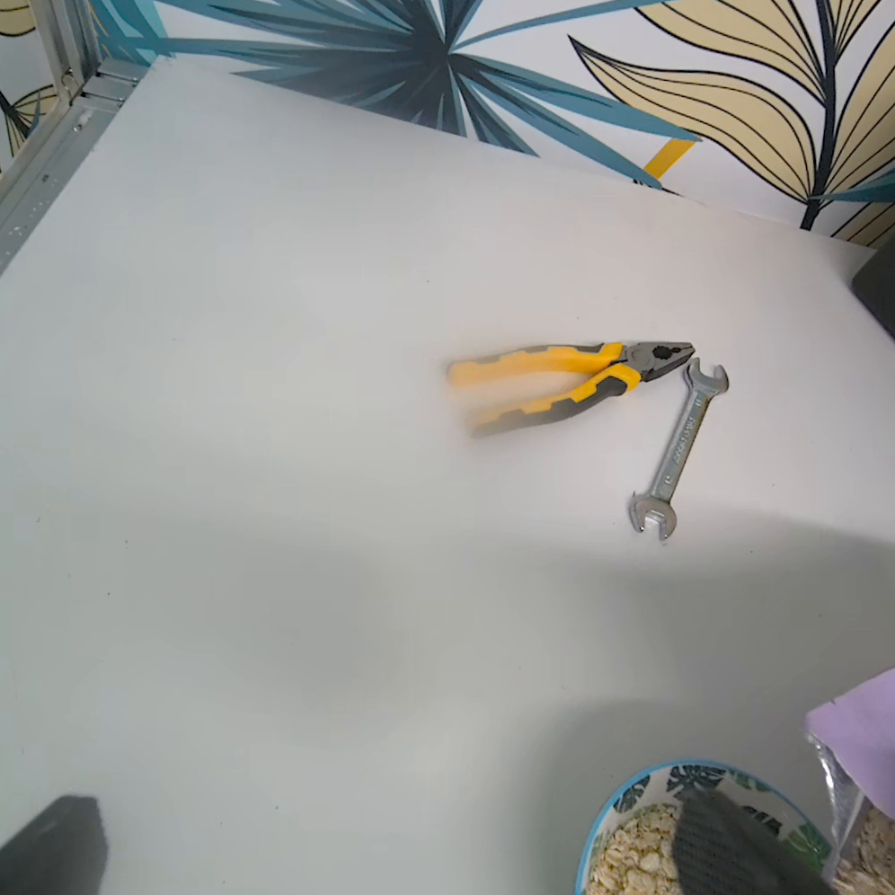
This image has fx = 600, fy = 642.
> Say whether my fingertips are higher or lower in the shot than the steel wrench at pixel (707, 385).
lower
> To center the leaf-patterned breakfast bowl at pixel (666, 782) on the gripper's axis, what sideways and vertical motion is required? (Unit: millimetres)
right 115 mm, down 130 mm
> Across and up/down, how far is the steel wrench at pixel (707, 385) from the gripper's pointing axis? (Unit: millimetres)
right 221 mm, down 49 mm
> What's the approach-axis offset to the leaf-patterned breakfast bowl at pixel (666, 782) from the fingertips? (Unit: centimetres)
10.6 cm
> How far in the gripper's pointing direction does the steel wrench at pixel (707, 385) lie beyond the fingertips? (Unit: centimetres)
33.5 cm
